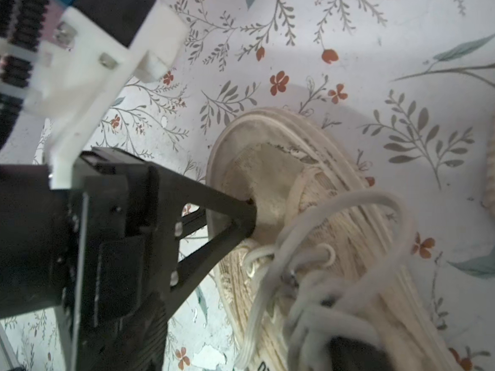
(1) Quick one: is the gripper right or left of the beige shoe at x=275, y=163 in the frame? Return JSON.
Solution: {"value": "left"}
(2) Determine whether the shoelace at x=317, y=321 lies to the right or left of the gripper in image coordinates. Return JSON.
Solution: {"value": "right"}
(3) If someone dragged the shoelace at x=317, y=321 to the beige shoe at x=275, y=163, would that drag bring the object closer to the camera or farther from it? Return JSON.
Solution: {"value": "farther"}
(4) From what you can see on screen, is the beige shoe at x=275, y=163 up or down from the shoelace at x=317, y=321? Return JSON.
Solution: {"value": "up"}
